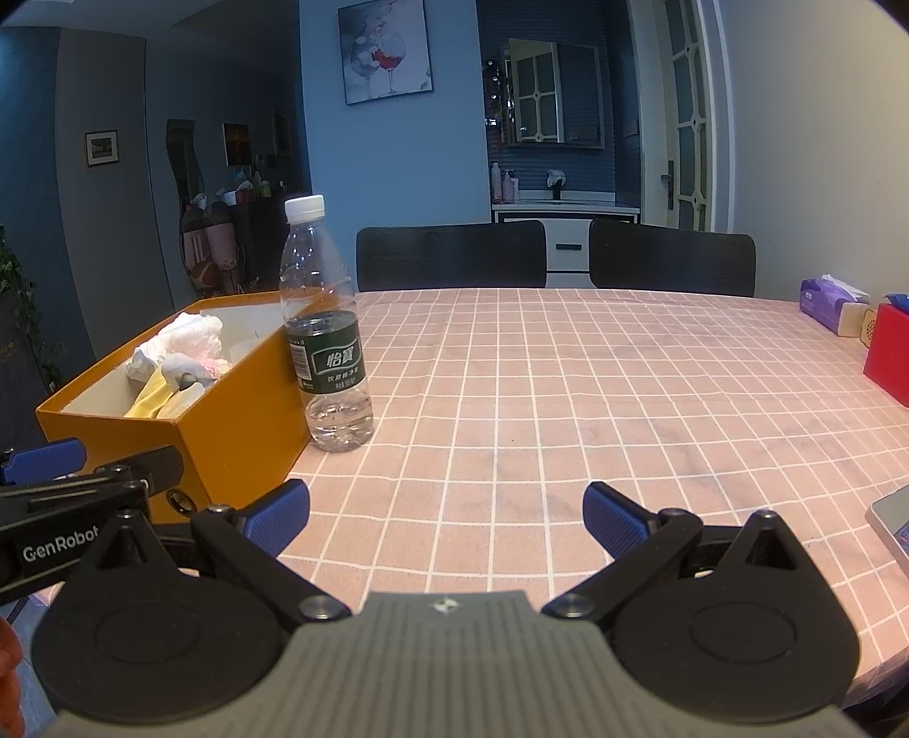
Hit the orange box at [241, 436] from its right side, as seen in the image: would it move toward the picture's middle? No.
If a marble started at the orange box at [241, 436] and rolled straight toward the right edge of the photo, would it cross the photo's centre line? Yes.
